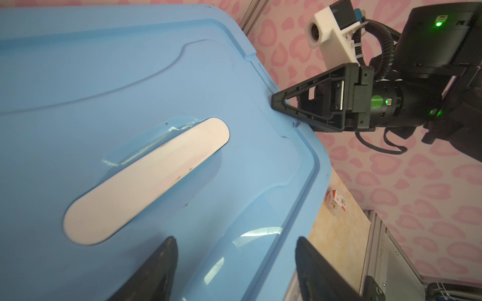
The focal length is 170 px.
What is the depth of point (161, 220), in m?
0.100
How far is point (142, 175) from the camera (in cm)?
10.1
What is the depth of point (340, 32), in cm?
19.9
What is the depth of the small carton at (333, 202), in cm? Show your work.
Real span: about 5.1 cm
Opposite edges: (327, 208), (341, 195)
Apparent span = sqrt((341 - 327)^2 + (208 - 195)^2) = 19 px
Depth = focal length * real span / apparent span = 170 * 5.1 / 19 = 45.6 cm
